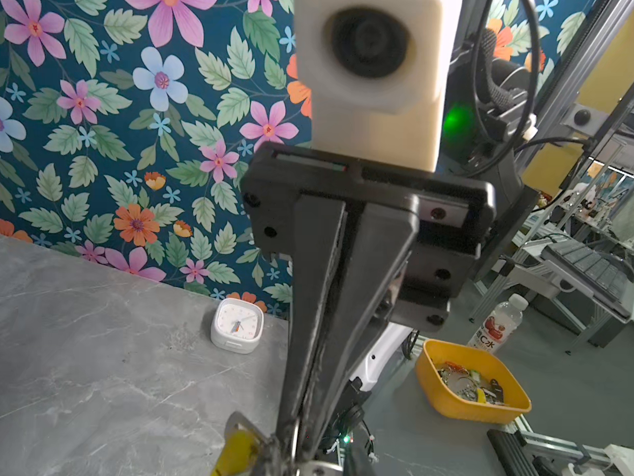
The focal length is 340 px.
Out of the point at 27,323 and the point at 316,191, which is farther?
the point at 27,323

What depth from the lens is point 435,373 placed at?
68.2 cm

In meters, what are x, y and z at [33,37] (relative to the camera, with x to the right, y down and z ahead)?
(-0.450, -0.296, 0.564)

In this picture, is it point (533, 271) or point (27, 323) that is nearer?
point (27, 323)

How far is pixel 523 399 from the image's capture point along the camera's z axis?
72.8cm

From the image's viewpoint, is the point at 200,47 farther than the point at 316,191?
Yes

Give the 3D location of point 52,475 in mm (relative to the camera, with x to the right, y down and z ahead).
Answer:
(-297, 250, 361)

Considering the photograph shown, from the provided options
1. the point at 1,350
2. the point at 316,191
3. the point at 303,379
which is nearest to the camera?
the point at 303,379

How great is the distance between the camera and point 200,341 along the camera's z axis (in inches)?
23.70

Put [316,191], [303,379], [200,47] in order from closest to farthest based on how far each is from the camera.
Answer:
[303,379] → [316,191] → [200,47]

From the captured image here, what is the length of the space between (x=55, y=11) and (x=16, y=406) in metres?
0.541

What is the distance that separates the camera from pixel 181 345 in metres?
0.577

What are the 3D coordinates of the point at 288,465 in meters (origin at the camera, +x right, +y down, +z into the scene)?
(-0.007, 0.055, 0.084)

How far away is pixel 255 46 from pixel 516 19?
16.89 inches

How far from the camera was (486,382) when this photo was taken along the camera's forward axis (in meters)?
0.794

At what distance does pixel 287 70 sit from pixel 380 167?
0.512 meters

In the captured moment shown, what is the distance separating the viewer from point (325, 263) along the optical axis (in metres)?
0.127

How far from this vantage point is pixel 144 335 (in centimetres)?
56.7

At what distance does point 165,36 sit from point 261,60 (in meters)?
0.154

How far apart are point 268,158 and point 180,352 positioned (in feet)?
1.663

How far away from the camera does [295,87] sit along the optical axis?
24.24 inches

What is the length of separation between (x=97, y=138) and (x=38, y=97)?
3.96 inches

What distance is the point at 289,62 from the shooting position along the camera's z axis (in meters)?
0.599
